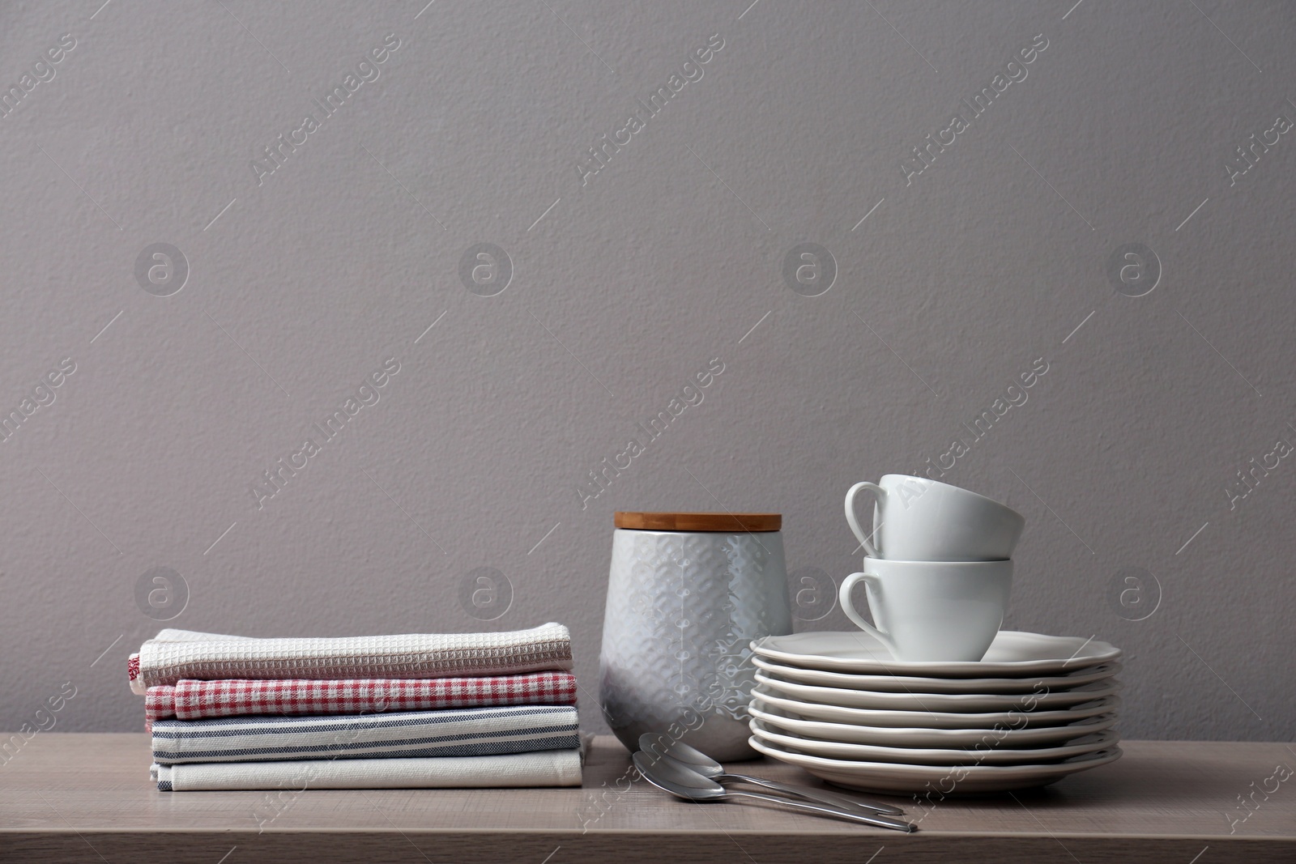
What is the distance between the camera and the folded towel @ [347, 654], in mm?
around 797 mm
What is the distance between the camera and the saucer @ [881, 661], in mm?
around 754 mm
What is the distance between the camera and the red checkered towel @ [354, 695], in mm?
around 784 mm
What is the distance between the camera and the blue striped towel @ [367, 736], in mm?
around 774 mm
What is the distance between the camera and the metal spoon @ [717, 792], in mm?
around 751 mm
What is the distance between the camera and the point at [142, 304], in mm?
around 1000 mm
